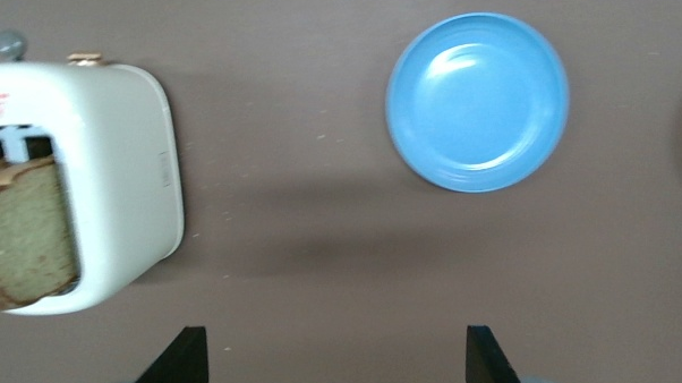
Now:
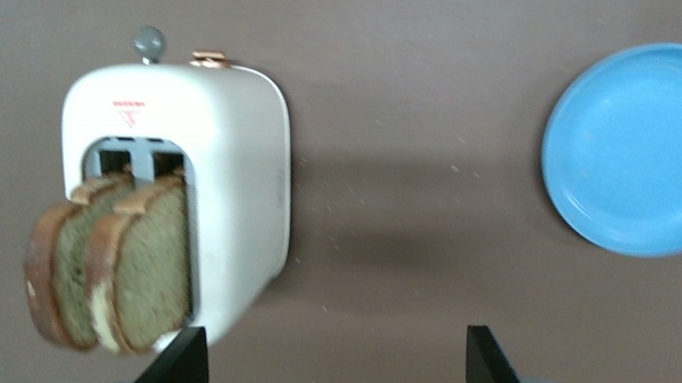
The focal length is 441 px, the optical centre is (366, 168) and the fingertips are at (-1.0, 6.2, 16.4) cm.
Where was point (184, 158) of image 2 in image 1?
[51, 140]
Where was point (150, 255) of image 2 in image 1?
[23, 222]
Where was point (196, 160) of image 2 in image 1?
[64, 143]
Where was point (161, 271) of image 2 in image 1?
[38, 237]
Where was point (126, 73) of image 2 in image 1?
out of view
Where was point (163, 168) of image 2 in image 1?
[41, 152]
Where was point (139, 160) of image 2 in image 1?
[13, 146]
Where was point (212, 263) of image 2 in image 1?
[91, 232]
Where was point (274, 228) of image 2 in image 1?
[161, 204]
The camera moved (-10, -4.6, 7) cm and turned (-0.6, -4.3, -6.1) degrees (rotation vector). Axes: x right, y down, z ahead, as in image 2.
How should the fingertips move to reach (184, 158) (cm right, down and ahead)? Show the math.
Same point in image 1: (51, 140)
Lens distortion: small
Without the rotation = (51, 140) rotated by (0.6, 4.3, 6.1) degrees = (103, 107)
Parallax in x = 103 − 184 = -81 px
Pixels from centre = 103 − 366 = -263 px
Depth = (focal length × move right − pixels from centre × move ahead) / parallax = (441 × (-10) − (-263) × 7) / (-81) = (-4410 − (-1841)) / (-81) = -2569 / (-81) = 31.7 cm
Right of the camera = (x − centre x) × depth / focal length = (184 − 366) × 31.7 / 441 = -13.1 cm
Down from the camera = (y − centre y) × depth / focal length = (158 − 168) × 31.7 / 441 = -0.7 cm
From the fingertips = (right, down, depth) − fingertips = (-13.1, -0.7, 31.7) − (-1.0, 6.2, 16.4) = (-12.1, -6.9, 15.3) cm
Between the fingers? no
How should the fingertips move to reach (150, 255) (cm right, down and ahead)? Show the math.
Same point in image 1: (23, 222)
Lens distortion: small
Without the rotation = (23, 222) rotated by (0.6, 4.3, 6.1) degrees = (70, 182)
Parallax in x = 70 − 150 = -80 px
Pixels from centre = 70 − 366 = -296 px
Depth = (focal length × move right − pixels from centre × move ahead) / parallax = (441 × (-10) − (-296) × 7) / (-80) = (-4410 − (-2072)) / (-80) = -2338 / (-80) = 29.2 cm
Right of the camera ≈ -14.5 cm
Down from the camera ≈ 5.8 cm
From the fingertips = (right, down, depth) − fingertips = (-14.5, 5.8, 29.2) − (-1.0, 6.2, 16.4) = (-13.5, -0.4, 12.8) cm
Between the fingers? no
